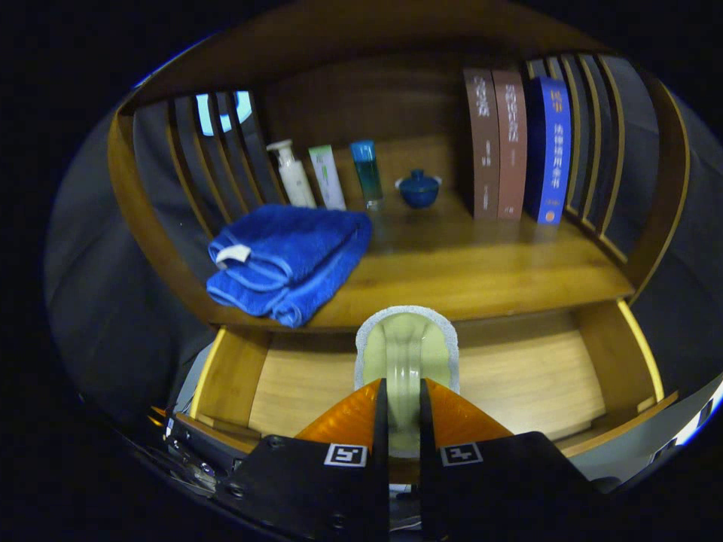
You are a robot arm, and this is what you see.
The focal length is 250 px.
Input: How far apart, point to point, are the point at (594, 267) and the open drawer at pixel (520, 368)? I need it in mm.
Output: 171 millimetres
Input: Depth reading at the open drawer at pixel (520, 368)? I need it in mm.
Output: 231 millimetres
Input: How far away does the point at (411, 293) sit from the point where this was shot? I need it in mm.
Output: 242 millimetres
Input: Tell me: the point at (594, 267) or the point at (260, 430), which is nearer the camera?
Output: the point at (594, 267)
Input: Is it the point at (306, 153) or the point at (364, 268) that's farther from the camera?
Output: the point at (306, 153)
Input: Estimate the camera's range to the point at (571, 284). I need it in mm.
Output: 187 millimetres
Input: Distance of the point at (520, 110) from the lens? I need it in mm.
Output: 188 millimetres
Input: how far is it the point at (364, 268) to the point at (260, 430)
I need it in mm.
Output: 306 millimetres
